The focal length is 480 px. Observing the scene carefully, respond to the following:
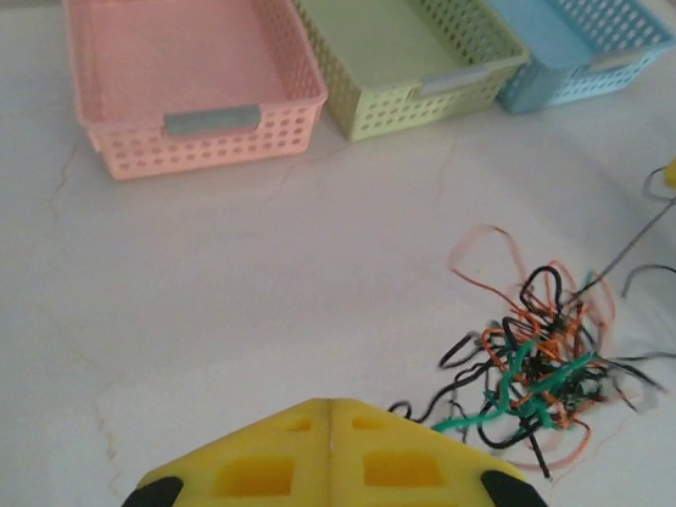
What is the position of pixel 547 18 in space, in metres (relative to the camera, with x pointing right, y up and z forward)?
(0.300, 0.336, 0.682)

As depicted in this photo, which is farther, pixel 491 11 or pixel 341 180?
pixel 491 11

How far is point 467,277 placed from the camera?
454 mm

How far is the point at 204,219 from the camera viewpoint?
436mm

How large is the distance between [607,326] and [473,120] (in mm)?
265

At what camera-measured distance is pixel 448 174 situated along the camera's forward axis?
513mm

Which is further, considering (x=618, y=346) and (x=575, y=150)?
(x=575, y=150)

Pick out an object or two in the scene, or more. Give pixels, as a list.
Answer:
- green strand [476, 416]

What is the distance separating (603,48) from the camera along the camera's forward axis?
64.3cm

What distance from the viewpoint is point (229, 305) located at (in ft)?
1.31

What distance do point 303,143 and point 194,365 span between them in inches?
9.27

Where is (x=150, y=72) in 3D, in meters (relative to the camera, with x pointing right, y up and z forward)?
(-0.203, 0.196, 0.507)

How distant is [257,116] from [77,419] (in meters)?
0.27

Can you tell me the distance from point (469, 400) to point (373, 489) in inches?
14.19

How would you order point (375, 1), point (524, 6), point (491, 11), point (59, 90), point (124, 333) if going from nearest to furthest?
point (124, 333) → point (59, 90) → point (491, 11) → point (375, 1) → point (524, 6)

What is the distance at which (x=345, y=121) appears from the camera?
495mm

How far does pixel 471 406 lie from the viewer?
0.40 meters

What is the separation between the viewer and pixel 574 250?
19.35 inches
